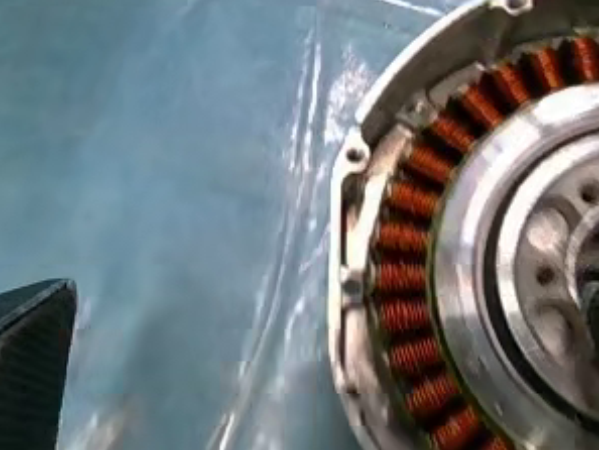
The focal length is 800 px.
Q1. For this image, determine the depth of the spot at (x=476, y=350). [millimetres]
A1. ~111 millimetres

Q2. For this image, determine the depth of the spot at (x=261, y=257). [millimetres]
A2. ~143 millimetres

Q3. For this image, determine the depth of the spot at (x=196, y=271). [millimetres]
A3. ~142 millimetres

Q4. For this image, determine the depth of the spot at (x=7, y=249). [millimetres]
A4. ~142 millimetres

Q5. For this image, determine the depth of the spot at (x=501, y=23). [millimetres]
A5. ~122 millimetres

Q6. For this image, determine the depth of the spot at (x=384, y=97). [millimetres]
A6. ~119 millimetres

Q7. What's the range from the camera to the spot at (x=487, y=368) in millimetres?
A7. ~111 millimetres

